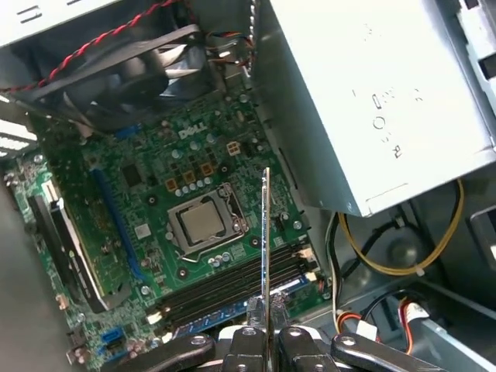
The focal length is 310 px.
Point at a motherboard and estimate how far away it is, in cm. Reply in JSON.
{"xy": [142, 215], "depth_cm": 29.4}
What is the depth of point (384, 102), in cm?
15.4
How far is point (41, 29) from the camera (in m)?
0.137
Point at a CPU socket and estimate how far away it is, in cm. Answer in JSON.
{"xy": [209, 221], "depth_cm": 28.9}
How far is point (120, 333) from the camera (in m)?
0.287
